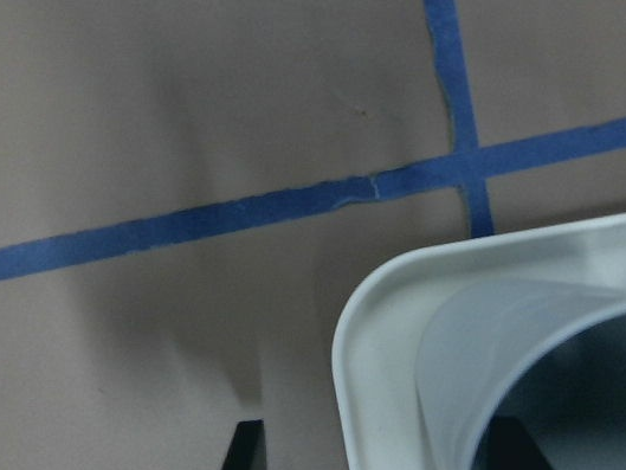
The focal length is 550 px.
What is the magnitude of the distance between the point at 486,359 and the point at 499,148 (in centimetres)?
6.8

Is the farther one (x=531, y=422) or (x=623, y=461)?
(x=531, y=422)

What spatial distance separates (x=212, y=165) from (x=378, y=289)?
6.5cm

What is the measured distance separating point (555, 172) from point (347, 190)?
0.070 meters

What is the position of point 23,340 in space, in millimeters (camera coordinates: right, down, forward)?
(-90, 33, 173)

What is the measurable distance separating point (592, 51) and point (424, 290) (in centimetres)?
9.5

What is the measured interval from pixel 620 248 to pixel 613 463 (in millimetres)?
68

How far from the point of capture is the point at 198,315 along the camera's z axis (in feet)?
0.576

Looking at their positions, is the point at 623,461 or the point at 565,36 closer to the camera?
the point at 623,461

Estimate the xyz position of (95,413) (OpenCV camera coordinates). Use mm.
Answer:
(-69, 57, 176)

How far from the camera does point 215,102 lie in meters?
0.171

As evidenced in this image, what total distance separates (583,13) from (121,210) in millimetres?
160

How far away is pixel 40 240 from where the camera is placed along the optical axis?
0.171m

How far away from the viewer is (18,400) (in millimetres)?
175

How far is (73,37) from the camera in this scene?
0.167m

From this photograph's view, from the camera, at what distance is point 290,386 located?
17.9 cm

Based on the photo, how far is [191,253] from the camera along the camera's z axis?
174mm

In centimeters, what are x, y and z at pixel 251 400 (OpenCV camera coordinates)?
(-2.0, 5.4, 17.9)

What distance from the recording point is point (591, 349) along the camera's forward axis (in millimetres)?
174

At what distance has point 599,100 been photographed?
178 mm

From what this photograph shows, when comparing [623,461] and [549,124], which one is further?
[549,124]
